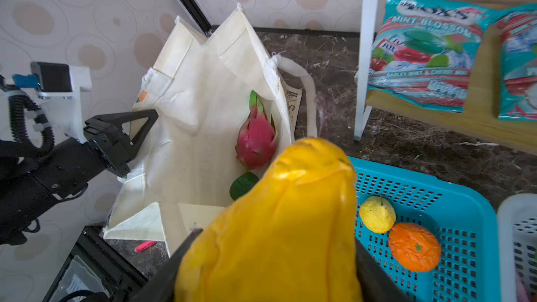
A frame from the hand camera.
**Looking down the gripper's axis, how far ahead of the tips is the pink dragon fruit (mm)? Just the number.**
298

